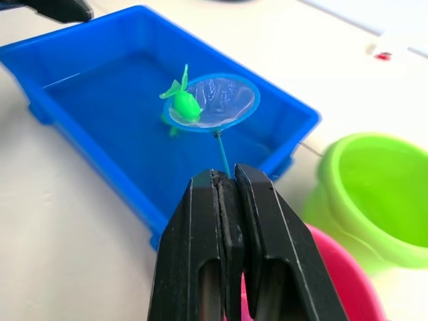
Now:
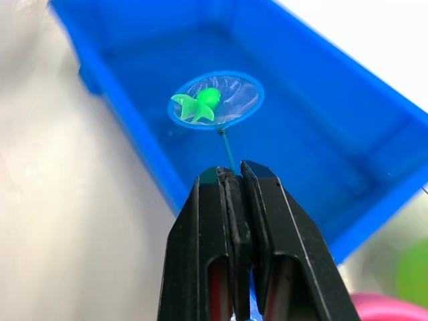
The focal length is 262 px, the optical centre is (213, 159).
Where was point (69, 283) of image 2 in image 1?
[85, 285]
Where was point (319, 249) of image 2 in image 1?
on the gripper
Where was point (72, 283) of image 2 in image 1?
[88, 285]
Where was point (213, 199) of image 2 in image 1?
on the gripper
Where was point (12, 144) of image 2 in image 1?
out of view
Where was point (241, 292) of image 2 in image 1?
on the gripper
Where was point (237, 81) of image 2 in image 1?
moved
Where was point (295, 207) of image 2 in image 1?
on the gripper
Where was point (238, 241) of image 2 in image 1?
on the gripper
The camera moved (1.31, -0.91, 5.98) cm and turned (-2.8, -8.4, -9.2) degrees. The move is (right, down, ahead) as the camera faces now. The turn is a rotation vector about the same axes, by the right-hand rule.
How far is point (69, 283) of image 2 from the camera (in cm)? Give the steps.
Match in image 1: (85, 285)
Lens distortion: small
Without the rotation = (85, 285) rotated by (2.8, 8.4, 9.2) degrees = (116, 245)
Parallax in x = 116 - 69 = 47 px
Pixels from centre = 116 - 213 = -97 px
Depth = (focal length * move right - pixels from centre * move ahead) / parallax = (262 * 1.31 - (-97) * 5.98) / 47 = (343.22 - (-580.06)) / 47 = 923.28 / 47 = 19.6 cm
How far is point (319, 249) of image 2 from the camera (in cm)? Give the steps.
Match in image 1: it moves with the camera, so can't triangulate
Depth by eye ~ 5.8 cm
